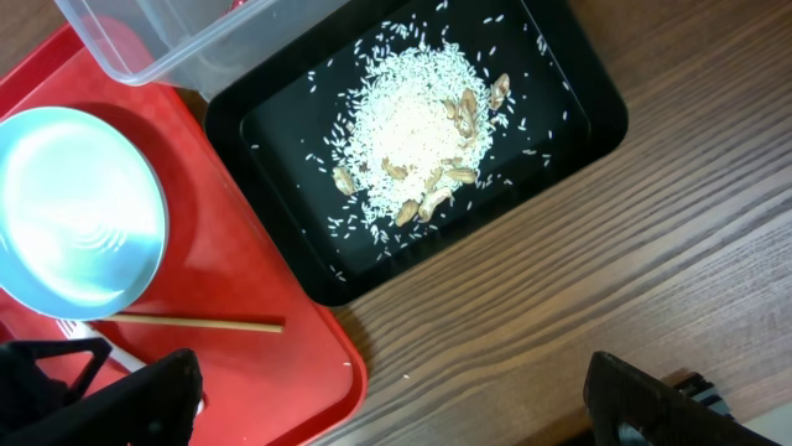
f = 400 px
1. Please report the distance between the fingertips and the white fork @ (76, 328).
around 41.8 centimeters
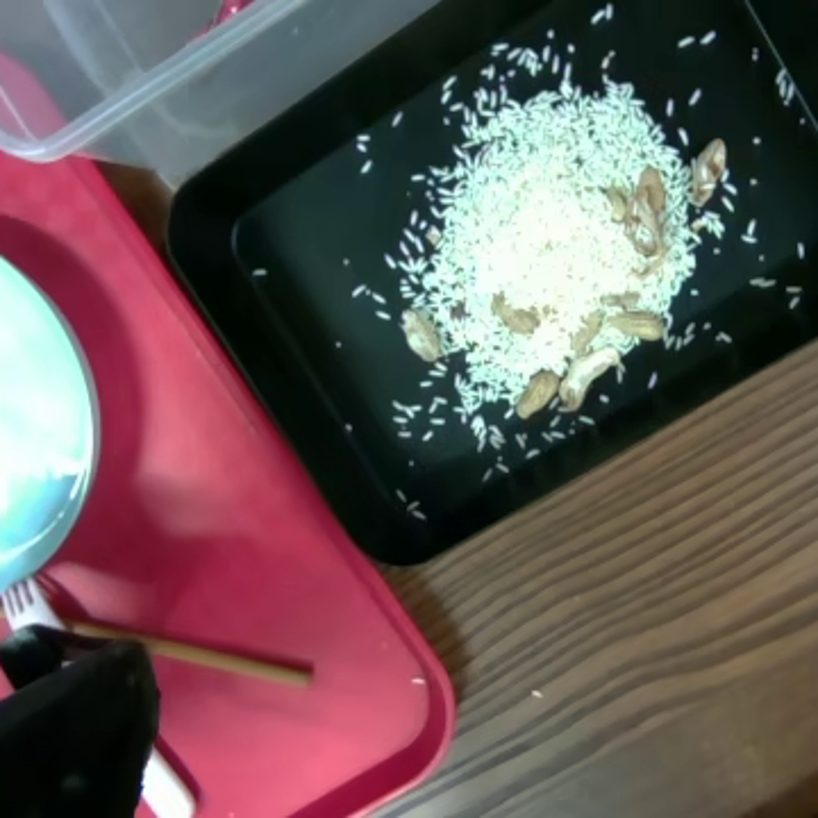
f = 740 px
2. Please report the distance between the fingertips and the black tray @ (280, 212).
around 29.1 centimeters
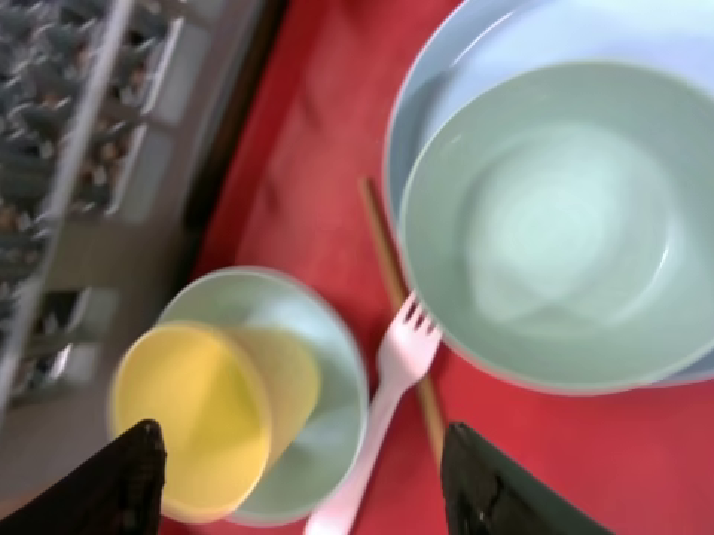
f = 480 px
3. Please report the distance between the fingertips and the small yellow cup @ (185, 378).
around 11.6 centimeters
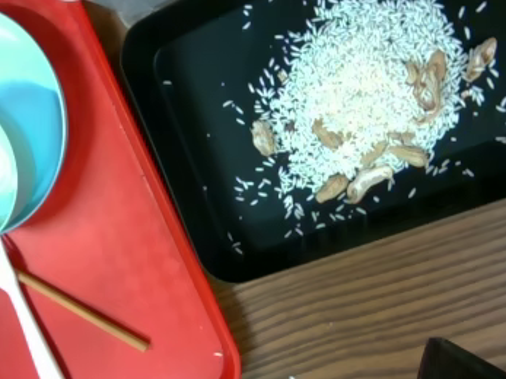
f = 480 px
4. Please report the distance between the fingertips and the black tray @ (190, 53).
around 28.0 centimeters
